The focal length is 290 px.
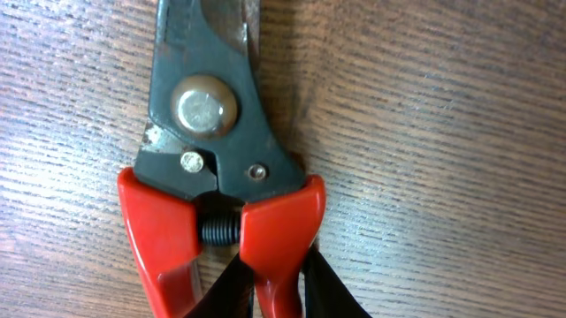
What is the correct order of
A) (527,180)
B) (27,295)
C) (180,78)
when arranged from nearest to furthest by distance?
1. (180,78)
2. (527,180)
3. (27,295)

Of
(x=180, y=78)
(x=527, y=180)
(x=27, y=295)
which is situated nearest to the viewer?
(x=180, y=78)

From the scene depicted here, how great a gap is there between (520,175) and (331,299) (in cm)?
6.7

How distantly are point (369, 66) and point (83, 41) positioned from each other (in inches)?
2.65

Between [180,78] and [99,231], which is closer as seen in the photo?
[180,78]

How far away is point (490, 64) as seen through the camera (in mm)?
69

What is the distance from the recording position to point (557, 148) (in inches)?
3.10

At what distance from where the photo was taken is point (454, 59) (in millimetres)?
68

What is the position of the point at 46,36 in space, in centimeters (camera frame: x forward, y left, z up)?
(6.6, 5.4, 2.8)

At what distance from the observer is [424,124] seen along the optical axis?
7.5 cm

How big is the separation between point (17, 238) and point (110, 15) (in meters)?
0.080

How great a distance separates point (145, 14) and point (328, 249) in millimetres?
83

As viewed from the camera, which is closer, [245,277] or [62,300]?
[245,277]

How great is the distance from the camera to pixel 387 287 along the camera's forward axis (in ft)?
0.335

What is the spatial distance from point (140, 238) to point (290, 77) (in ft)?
0.181

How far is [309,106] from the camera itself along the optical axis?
0.239ft

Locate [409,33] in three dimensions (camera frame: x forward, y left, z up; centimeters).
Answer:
(6.6, -3.0, 2.9)

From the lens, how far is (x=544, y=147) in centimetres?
7.8

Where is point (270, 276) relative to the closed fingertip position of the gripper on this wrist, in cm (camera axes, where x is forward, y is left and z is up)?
(-1.6, 0.3, 0.2)

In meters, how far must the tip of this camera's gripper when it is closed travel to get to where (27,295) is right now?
0.093

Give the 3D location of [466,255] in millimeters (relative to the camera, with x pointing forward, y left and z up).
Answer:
(96, -63, -33)

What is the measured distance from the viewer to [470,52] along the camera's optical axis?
6.8 cm

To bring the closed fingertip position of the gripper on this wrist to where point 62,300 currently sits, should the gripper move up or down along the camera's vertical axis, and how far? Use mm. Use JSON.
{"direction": "down", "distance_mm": 18}

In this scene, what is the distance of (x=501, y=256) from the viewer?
0.315ft

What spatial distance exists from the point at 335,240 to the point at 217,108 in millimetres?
58

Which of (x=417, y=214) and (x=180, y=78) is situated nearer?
(x=180, y=78)

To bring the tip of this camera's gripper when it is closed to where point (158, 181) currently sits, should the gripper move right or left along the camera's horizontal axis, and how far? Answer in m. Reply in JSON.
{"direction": "left", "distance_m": 0.029}
